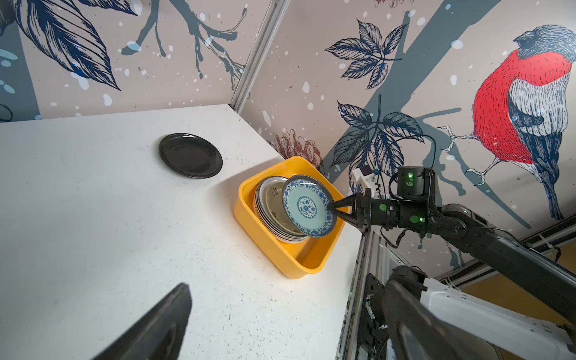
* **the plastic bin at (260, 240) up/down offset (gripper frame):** 23 centimeters down
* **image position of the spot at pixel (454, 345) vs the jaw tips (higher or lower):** Lower
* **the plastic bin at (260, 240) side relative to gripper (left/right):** Left
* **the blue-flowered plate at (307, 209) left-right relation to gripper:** Right
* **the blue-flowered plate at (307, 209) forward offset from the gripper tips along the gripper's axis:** 34 centimeters
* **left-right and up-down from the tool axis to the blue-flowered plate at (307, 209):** 5 centimeters right and 20 centimeters down
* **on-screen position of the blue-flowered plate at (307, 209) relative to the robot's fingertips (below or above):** Above
